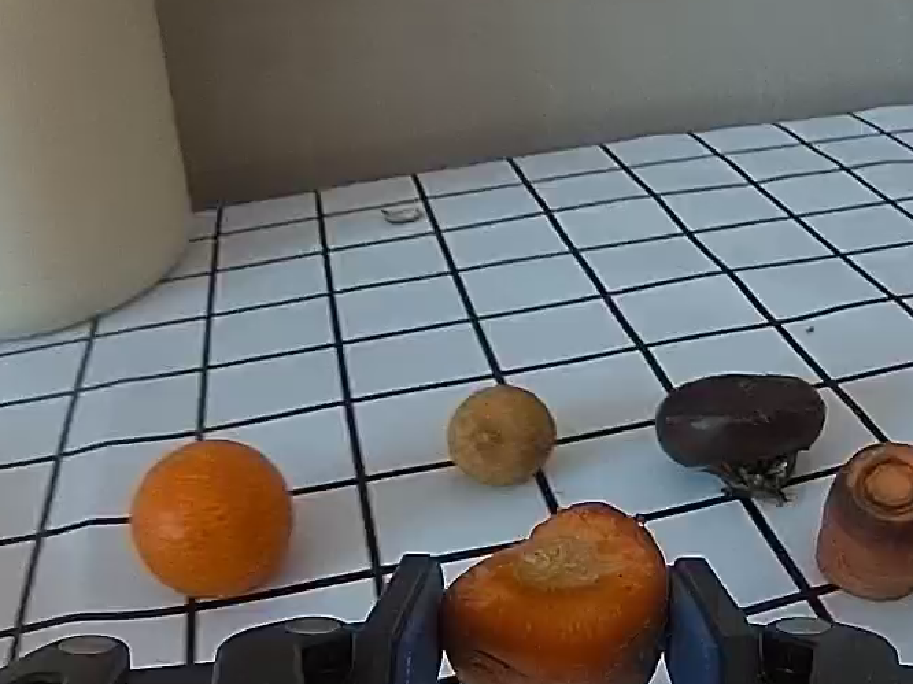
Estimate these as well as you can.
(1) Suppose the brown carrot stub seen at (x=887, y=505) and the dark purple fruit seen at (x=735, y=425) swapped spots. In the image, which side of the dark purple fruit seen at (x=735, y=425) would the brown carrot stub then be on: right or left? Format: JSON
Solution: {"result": "left"}
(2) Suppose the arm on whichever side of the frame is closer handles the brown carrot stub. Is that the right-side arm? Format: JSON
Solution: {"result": "yes"}
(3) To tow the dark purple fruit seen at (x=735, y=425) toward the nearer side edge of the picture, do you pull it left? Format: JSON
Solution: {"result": "no"}
